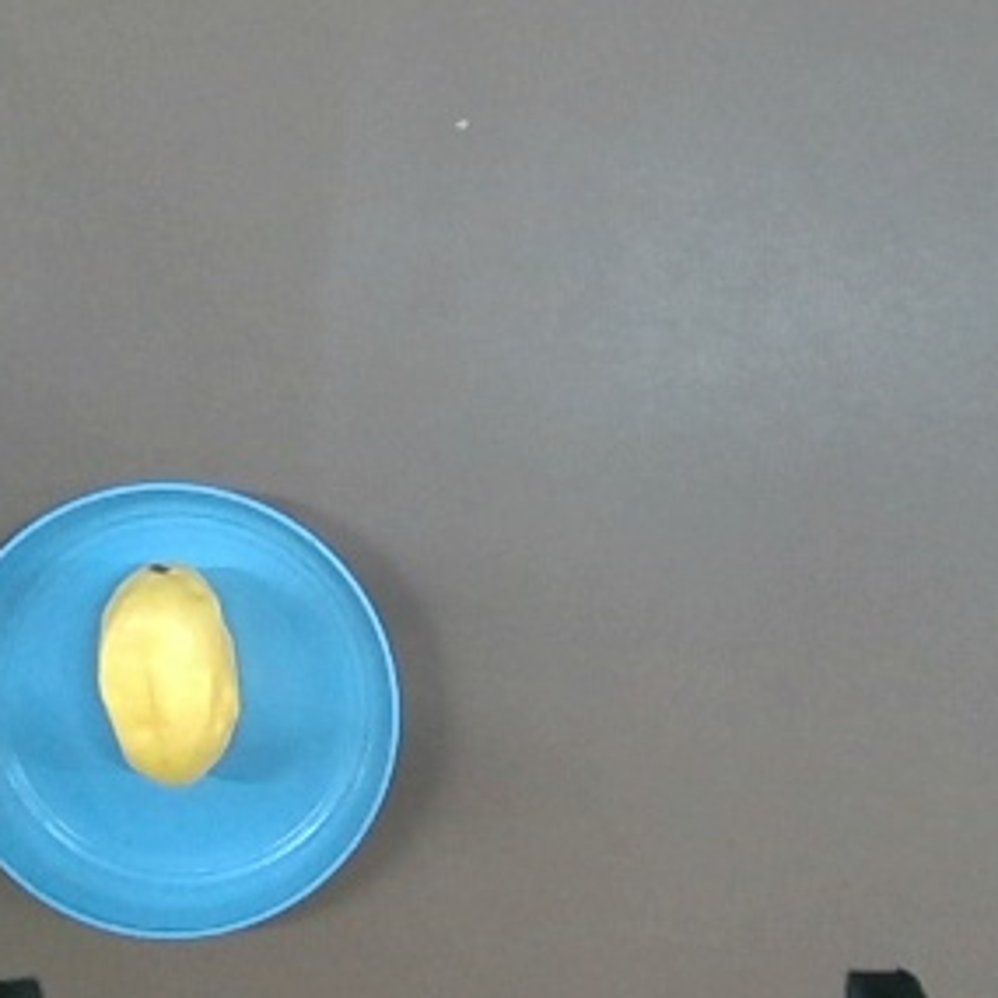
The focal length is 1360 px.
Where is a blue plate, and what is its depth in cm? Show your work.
Position in the image: (145, 859)
Endpoints: (169, 484), (169, 936)
Size in pixels = 936 − 484 = 452 px
Physical size ≈ 19.7 cm
Depth = focal length × physical size / size in pixels = 1360 × 19.7 / 452 = 59.3 cm
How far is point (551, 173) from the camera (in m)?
0.591
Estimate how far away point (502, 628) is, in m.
0.603
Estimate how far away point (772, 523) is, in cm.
60.4
